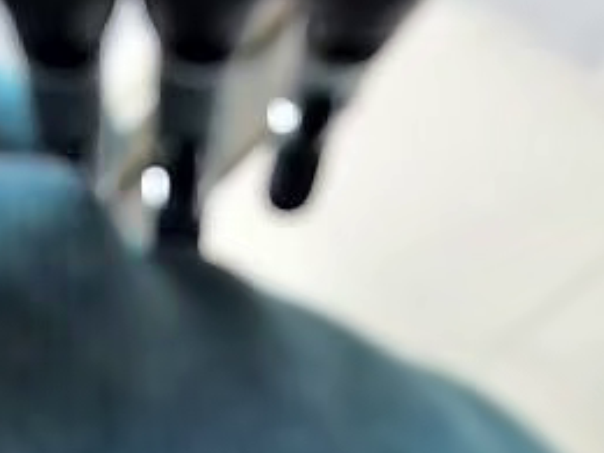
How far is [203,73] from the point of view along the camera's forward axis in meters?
0.112

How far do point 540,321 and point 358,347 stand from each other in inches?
14.39

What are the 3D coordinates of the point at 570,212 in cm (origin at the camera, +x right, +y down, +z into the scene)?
(15.6, -0.5, 49.2)

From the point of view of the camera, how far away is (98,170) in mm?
141

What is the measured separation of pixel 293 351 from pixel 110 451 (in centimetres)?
3.3

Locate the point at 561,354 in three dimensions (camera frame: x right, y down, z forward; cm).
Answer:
(14.3, 7.4, 45.0)

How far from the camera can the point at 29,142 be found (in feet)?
0.438

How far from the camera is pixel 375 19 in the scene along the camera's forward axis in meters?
0.103

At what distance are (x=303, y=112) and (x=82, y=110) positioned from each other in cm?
3.6

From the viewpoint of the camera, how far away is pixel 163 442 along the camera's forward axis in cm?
9.1

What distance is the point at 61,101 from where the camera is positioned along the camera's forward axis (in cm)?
11.7

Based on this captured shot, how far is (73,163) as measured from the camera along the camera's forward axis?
13.5cm

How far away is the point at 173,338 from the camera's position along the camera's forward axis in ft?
0.333

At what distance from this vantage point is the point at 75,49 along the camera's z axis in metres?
0.104

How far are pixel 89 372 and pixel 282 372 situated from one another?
0.093ft

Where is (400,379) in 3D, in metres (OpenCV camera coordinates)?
(0.015, 0.024, 0.116)
